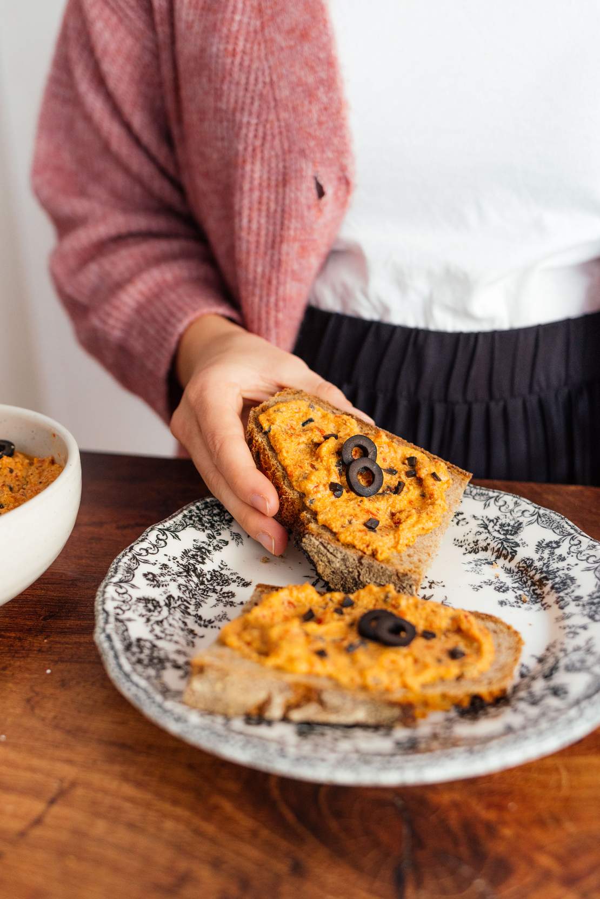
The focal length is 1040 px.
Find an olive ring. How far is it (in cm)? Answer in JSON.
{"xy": [386, 628], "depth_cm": 43.3}
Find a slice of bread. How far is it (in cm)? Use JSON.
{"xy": [334, 699], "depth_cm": 41.0}
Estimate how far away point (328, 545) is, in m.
0.516
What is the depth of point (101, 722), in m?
0.443
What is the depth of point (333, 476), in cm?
54.1
